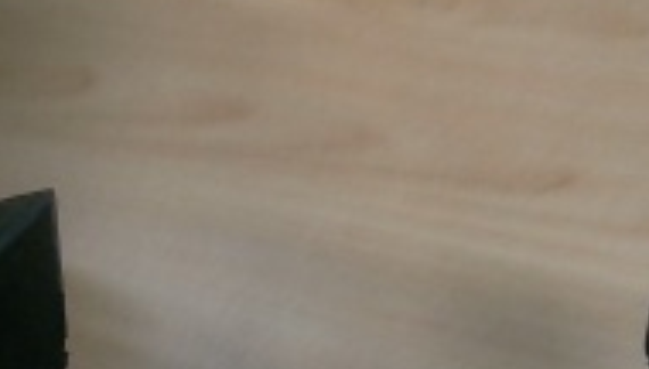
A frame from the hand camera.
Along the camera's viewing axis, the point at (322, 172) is 18.5 centimetres out.
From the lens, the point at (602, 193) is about 17.5 centimetres away.
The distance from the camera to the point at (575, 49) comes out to 20.5 centimetres.
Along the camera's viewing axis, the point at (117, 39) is 22.4 centimetres out.
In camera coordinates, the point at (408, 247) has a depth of 17.0 centimetres.
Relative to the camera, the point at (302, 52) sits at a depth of 21.3 centimetres.
